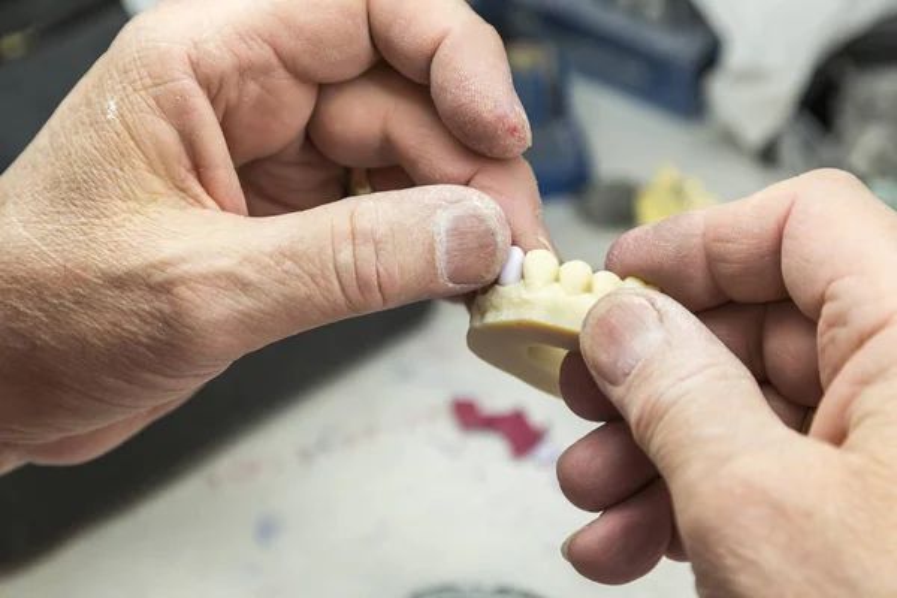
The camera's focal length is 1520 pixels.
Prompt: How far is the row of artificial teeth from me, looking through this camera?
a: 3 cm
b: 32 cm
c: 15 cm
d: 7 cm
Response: b

